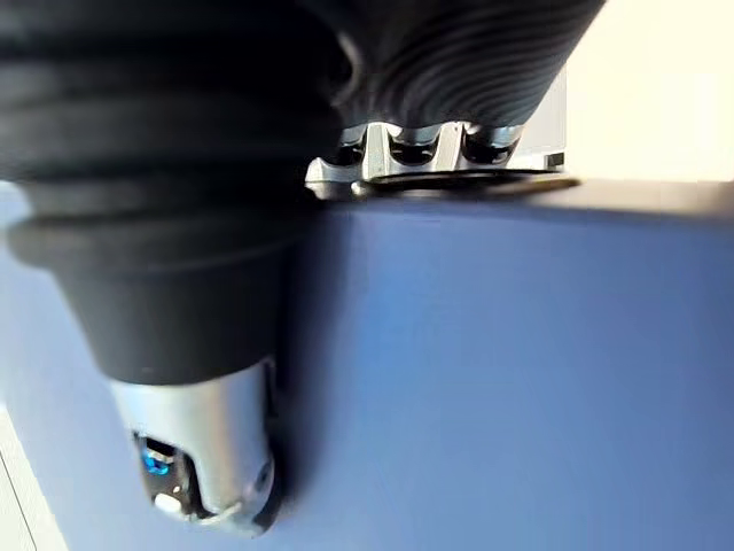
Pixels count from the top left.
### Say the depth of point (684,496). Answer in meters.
Roughly 0.057 m from the viewpoint.

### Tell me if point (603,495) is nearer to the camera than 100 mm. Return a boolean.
True

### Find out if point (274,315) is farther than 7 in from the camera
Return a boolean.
False

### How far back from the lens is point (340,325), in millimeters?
The depth is 74 mm.

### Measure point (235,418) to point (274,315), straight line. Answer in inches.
Close to 1.0 in.

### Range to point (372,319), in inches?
Estimated at 2.8 in.

